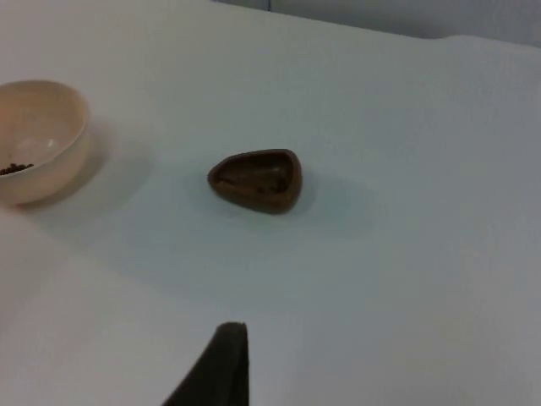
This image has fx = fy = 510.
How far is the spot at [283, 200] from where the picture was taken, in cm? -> Approx. 49.3 centimetres.
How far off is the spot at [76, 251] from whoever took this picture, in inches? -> Approx. 19.2 inches.
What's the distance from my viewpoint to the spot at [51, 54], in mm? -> Approx. 708 millimetres.
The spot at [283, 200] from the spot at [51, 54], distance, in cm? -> Approx. 43.0 centimetres.
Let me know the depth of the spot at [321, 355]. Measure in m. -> Approx. 0.412 metres.
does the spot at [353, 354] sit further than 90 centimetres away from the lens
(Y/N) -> N.
